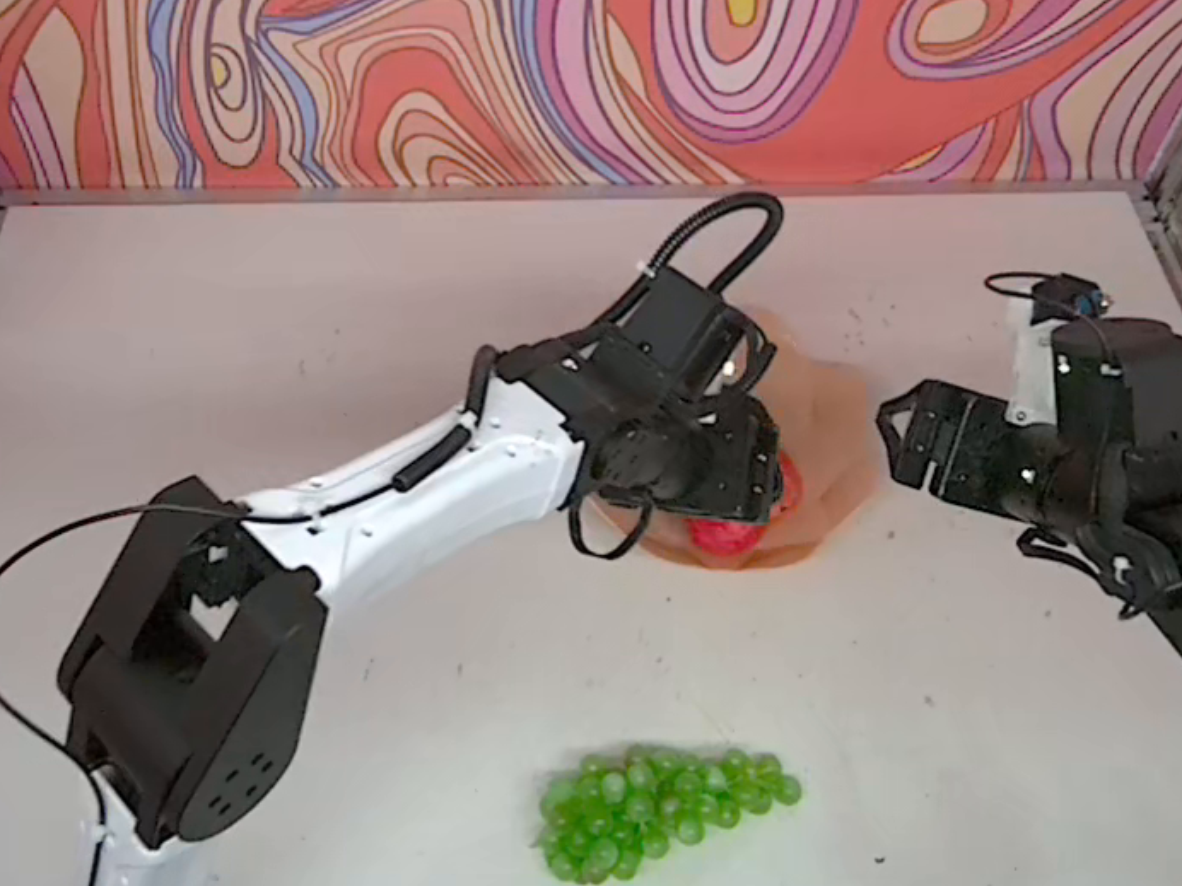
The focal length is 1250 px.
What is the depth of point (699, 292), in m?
0.706
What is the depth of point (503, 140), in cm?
123.9
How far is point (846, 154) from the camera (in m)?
1.266
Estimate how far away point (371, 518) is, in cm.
54.3
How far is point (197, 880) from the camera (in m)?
0.597
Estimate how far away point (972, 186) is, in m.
1.291
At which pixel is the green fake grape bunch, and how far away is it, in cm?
(615, 813), 80.9 cm
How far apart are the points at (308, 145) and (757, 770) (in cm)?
71.7
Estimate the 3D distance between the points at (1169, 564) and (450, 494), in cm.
33.2
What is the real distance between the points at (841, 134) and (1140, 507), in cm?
68.5
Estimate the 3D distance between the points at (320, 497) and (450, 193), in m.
0.763
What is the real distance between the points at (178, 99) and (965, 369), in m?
0.768
